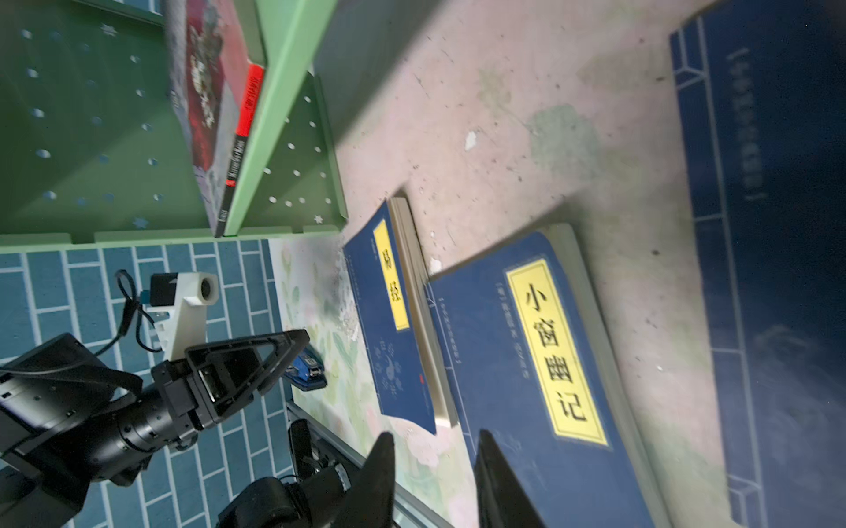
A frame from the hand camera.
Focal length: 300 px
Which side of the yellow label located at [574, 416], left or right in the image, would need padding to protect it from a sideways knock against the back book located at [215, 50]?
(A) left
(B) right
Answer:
A
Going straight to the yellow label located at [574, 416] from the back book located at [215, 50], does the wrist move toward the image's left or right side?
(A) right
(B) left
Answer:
A
